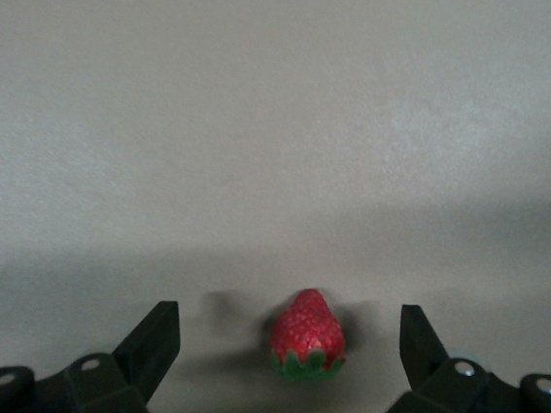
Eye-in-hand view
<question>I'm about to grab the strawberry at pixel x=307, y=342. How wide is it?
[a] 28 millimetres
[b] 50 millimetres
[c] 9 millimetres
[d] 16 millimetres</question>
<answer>[a]</answer>
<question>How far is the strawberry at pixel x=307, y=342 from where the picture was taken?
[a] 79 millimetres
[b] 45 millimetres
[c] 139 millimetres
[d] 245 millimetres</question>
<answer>[c]</answer>
